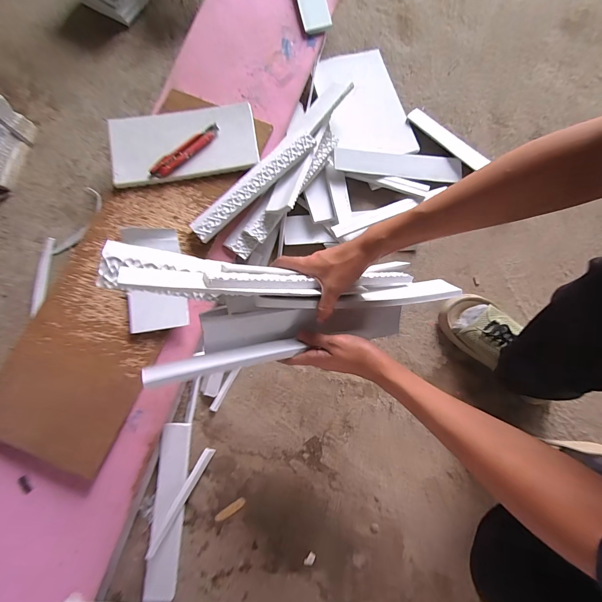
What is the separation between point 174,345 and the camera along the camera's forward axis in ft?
1.875

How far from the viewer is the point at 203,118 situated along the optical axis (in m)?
0.623

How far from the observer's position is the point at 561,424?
23.92 inches

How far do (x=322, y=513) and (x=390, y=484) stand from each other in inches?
5.12

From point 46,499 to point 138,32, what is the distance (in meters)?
0.980

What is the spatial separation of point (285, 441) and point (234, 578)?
0.229m

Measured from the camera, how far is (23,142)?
0.695 meters

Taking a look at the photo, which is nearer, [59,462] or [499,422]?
[499,422]

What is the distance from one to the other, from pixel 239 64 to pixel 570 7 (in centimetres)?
82.5

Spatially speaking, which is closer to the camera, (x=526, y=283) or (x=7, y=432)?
(x=7, y=432)

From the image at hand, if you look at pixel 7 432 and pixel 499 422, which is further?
pixel 7 432

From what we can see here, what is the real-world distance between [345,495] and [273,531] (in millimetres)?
138

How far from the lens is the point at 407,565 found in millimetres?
559

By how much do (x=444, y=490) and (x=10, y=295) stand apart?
89.7 centimetres

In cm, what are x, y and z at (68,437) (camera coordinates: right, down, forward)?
(-37.8, 22.1, 53.4)

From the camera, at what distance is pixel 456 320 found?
61.0cm

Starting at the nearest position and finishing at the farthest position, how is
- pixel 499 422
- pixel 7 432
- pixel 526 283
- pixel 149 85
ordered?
pixel 499 422 < pixel 7 432 < pixel 526 283 < pixel 149 85

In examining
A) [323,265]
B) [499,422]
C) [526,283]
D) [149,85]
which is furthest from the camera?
[149,85]

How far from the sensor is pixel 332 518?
1.873 feet

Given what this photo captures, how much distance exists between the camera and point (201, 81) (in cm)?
65.6

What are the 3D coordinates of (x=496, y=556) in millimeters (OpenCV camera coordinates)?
(206, 269, 345)

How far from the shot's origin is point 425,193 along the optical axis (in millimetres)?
655

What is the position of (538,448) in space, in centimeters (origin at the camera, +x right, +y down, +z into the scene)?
(19.6, 12.2, 27.2)
